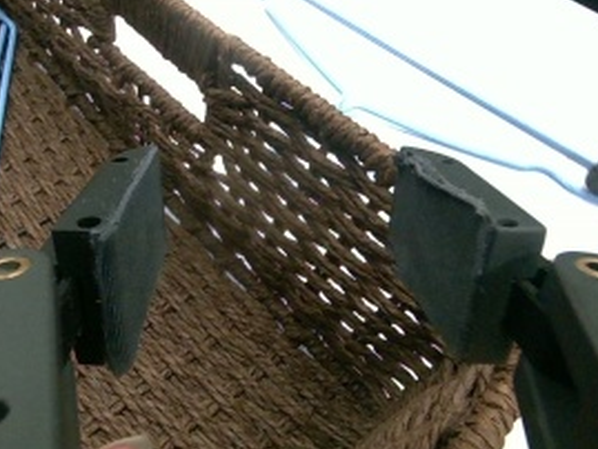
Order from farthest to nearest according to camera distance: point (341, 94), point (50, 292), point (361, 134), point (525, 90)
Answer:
point (525, 90) → point (341, 94) → point (361, 134) → point (50, 292)

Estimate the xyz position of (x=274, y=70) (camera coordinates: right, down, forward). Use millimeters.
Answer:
(-9, -57, 178)

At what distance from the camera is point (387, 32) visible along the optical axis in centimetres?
44.3

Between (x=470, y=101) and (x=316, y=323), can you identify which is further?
(x=470, y=101)

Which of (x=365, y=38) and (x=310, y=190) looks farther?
(x=365, y=38)

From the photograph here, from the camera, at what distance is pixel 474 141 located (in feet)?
1.232

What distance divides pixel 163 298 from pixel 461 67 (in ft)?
1.103

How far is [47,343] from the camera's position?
5.7cm

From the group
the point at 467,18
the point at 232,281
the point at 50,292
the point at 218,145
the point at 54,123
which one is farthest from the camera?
the point at 467,18

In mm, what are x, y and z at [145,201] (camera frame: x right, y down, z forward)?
(-31, -5, 96)

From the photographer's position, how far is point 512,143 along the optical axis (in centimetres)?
38.4

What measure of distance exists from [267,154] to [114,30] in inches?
4.68

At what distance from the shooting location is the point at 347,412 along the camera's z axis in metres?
0.221

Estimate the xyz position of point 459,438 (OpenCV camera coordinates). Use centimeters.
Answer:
(3.4, 4.6, 10.7)

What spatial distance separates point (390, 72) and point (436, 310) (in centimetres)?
33.7

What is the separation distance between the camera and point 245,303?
239 millimetres

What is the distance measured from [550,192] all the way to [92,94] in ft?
1.035

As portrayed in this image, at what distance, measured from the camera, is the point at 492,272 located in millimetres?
87

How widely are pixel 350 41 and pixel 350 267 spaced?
0.290 metres

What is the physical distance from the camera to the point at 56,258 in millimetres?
77

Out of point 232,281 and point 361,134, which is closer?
point 361,134

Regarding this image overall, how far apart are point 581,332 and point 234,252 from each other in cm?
19.3

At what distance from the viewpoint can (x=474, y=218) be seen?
89mm
